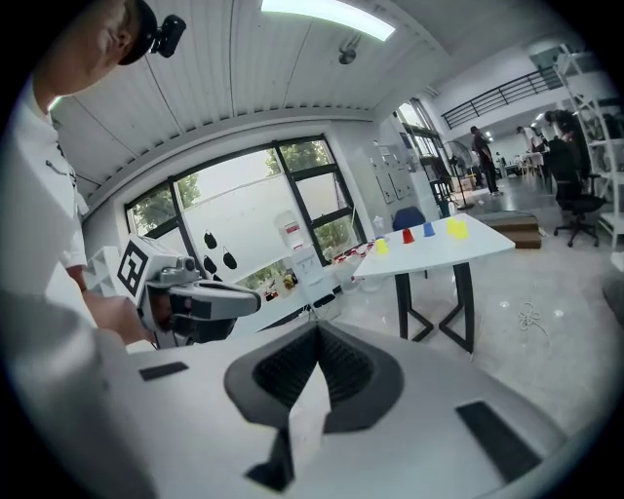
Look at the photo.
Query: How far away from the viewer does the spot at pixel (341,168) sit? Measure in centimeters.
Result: The spot at pixel (341,168) sits about 238.7 centimeters away.
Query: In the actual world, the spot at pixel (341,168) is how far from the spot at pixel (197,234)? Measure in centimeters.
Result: My estimate is 254.1 centimeters.
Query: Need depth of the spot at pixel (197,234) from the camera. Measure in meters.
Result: 1.763 meters or so.
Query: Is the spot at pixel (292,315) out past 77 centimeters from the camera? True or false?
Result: true
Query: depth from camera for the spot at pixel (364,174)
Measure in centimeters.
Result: 203.7 centimeters, roughly.
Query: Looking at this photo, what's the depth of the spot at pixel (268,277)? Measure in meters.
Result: Somewhere near 2.107 meters.
